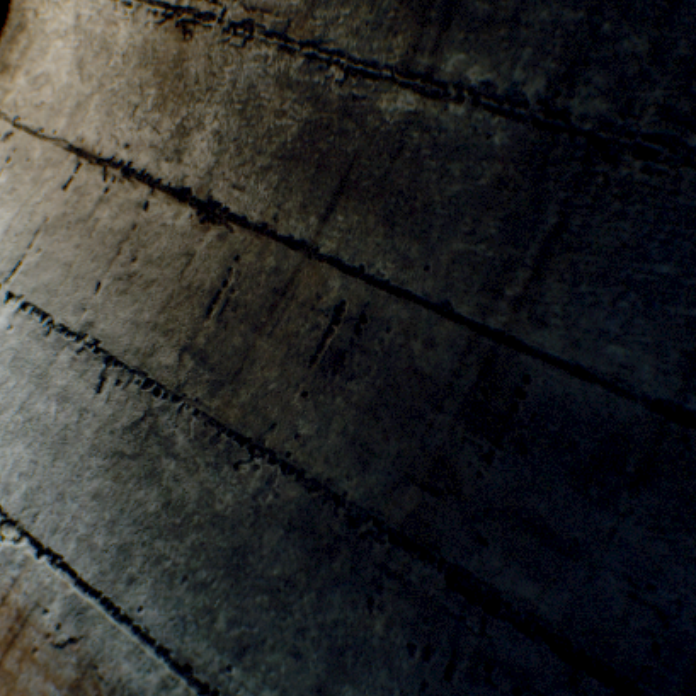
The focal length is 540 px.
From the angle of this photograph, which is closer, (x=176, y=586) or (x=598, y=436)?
(x=598, y=436)

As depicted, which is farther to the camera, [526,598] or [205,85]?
[205,85]

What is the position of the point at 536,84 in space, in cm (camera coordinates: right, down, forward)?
(28, -39, 83)

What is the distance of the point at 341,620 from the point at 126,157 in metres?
0.97

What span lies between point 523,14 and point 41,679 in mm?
1269

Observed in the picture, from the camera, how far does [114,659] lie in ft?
2.73

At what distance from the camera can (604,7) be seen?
77 cm

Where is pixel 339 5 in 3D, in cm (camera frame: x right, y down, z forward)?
(-1, -58, 96)

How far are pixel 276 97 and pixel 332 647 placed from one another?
93cm

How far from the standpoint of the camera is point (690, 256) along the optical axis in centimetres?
74

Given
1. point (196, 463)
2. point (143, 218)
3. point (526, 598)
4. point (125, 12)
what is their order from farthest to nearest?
point (125, 12) > point (143, 218) > point (196, 463) > point (526, 598)

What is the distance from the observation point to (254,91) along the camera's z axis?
1.04m

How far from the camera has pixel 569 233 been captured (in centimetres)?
80

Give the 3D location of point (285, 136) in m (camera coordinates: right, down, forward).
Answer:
(-0.11, -0.38, 1.01)

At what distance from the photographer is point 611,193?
785mm

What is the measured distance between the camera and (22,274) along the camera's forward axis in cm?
114

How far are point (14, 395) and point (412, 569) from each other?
818 millimetres

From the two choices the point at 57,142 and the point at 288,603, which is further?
the point at 57,142

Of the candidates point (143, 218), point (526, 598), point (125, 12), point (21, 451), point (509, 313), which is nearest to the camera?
point (526, 598)

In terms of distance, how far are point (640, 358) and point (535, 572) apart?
12.9 inches

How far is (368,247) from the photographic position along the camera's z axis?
36.1 inches

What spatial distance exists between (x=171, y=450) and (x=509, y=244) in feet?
2.12

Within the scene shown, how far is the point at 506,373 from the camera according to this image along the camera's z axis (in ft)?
2.63
